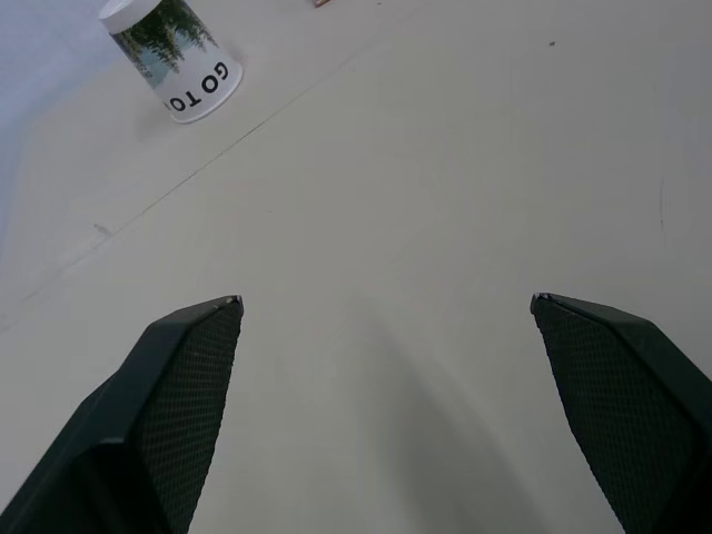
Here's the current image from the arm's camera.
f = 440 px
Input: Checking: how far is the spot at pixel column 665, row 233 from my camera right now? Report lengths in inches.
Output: 5.8
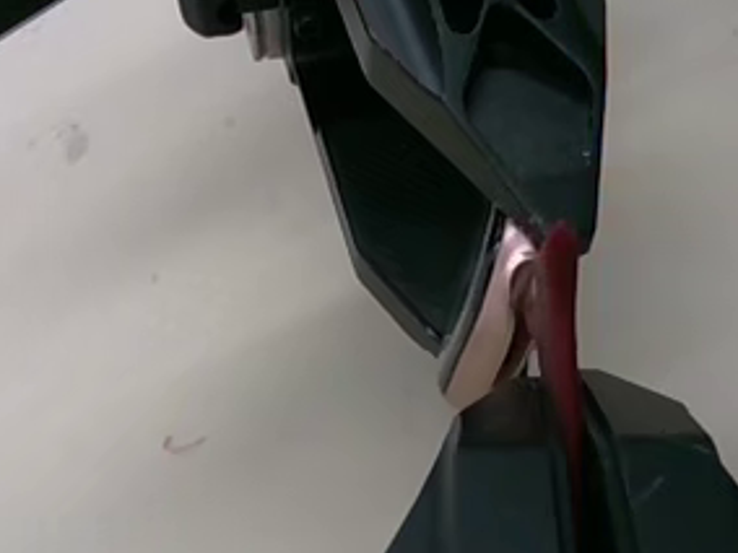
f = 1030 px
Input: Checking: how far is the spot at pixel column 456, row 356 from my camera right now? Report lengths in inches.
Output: 5.3
